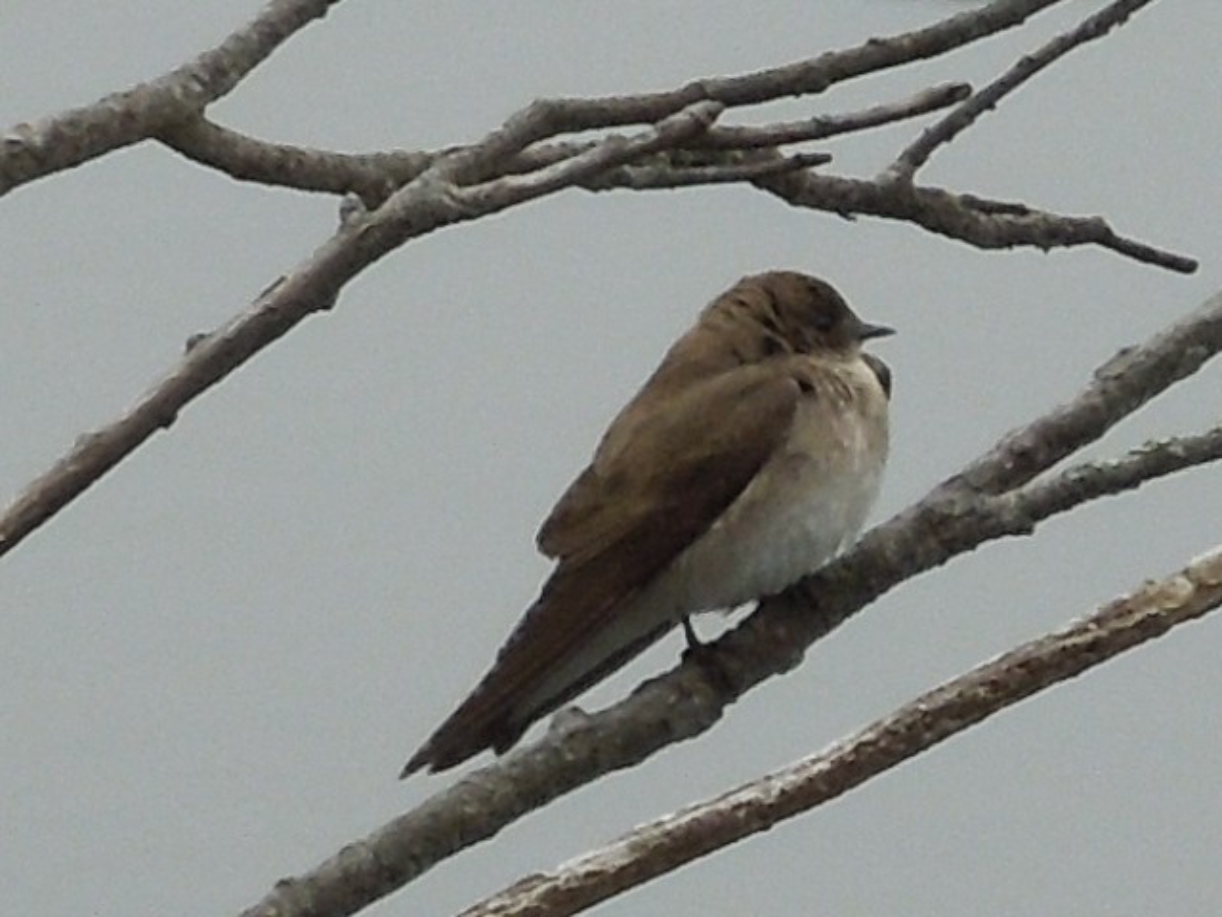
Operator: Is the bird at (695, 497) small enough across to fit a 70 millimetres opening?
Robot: Yes.
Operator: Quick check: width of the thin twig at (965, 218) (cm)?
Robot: 0.7 centimetres.
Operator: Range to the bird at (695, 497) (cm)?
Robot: 73.9 centimetres.
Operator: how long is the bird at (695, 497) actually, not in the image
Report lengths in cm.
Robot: 12.3 centimetres.
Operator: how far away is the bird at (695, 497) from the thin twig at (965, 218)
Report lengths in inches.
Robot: 2.9 inches.
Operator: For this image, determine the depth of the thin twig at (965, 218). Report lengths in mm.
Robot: 733 millimetres.
